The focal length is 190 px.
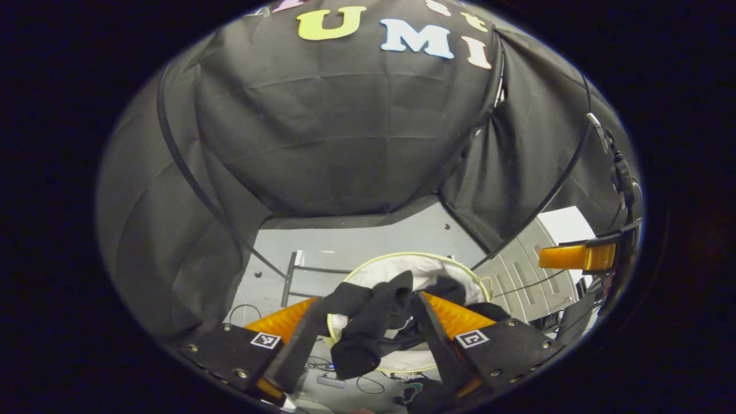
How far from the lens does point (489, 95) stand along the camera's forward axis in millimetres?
696

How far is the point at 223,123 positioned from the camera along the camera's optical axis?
0.538m

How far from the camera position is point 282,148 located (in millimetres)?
715

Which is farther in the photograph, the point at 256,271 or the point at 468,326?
the point at 256,271

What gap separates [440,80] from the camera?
0.599 metres

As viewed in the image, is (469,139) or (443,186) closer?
(469,139)

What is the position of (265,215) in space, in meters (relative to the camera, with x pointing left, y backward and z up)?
(0.595, -0.964, -0.044)

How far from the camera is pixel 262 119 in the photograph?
596 mm

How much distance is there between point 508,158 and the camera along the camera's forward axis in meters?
0.814

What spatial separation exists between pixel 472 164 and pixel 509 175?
25.7 cm

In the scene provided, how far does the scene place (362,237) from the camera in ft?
3.342

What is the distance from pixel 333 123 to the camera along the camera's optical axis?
0.690 metres

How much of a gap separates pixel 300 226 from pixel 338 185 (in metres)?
0.382

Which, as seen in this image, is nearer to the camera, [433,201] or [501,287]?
[501,287]

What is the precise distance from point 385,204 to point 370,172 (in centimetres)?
26.6

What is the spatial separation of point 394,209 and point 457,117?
2.376ft

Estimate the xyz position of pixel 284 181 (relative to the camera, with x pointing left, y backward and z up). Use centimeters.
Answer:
(41.4, -84.3, 15.8)
